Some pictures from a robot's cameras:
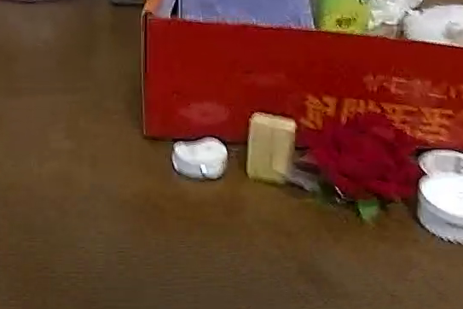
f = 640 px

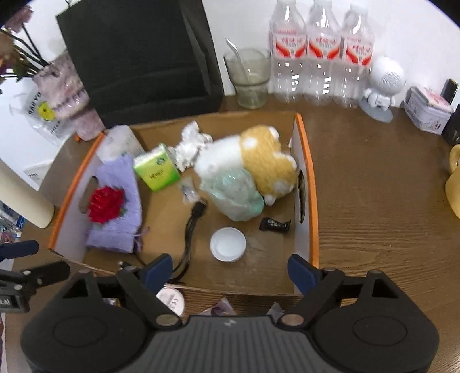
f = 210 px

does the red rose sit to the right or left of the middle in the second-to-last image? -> Right
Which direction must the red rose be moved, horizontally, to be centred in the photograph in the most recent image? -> Right
